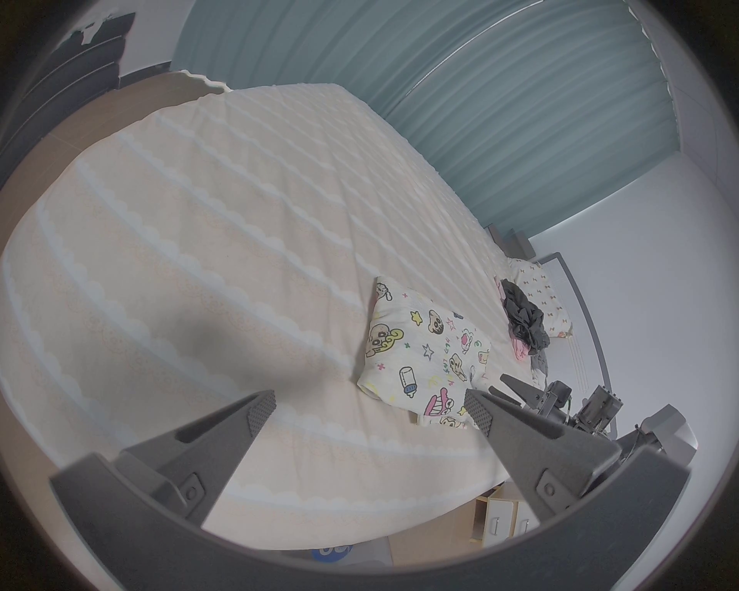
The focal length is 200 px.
closest to cam between point column 243, row 160 and point column 472, row 317? Comparing point column 243, row 160 and point column 472, row 317, the smaller distance from the camera belongs to point column 243, row 160.
What's the z-distance of point column 376, row 362 from the camera? The range from the camera to point column 376, row 362 is 8.1 inches.
Could you estimate how far point column 222, row 151 is from the camera? Point column 222, row 151 is at a depth of 8.3 inches.
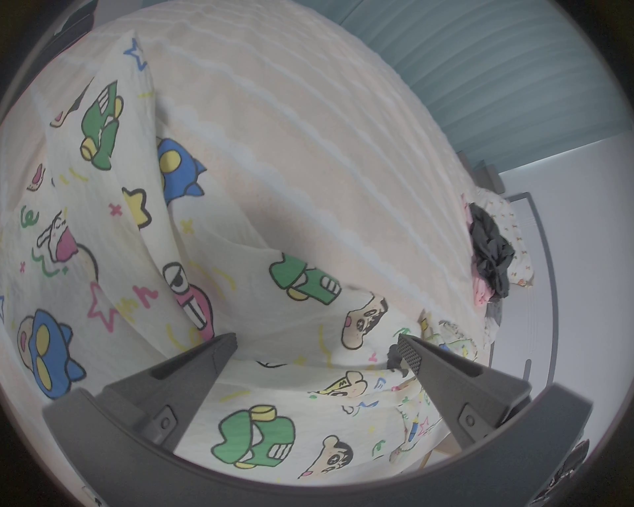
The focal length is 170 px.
closest to cam between point column 327, row 252 and point column 177, row 305? Comparing point column 327, row 252 and point column 177, row 305, the smaller distance from the camera belongs to point column 177, row 305.
What's the z-distance of point column 217, row 309 from the camera? The range from the camera to point column 217, row 309 is 3.2 inches.
Could you estimate how far point column 253, row 140 is from the camera? Point column 253, row 140 is at a depth of 4.5 inches.
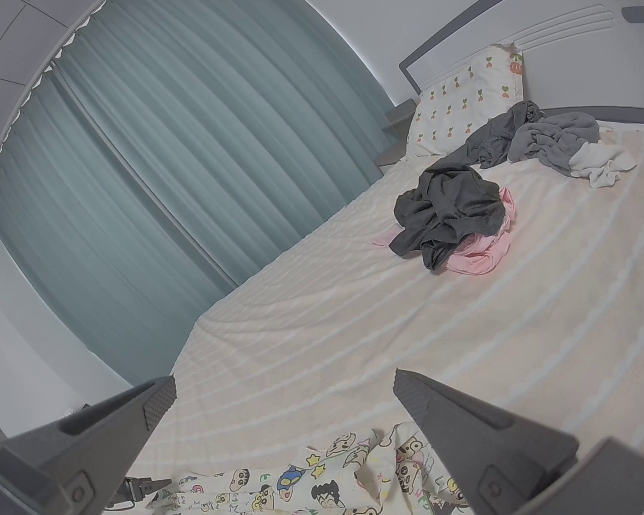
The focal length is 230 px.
closest to cam between point column 278, row 141 and point column 348, row 215? Comparing point column 278, row 141 and point column 348, row 215, the smaller distance from the camera belongs to point column 348, row 215.
What's the z-distance of point column 197, row 268 from the camera? The range from the camera to point column 197, row 268 is 58.9 inches.
Could you estimate how far point column 121, row 325 is from the camera? Point column 121, row 325 is at a depth of 58.1 inches.
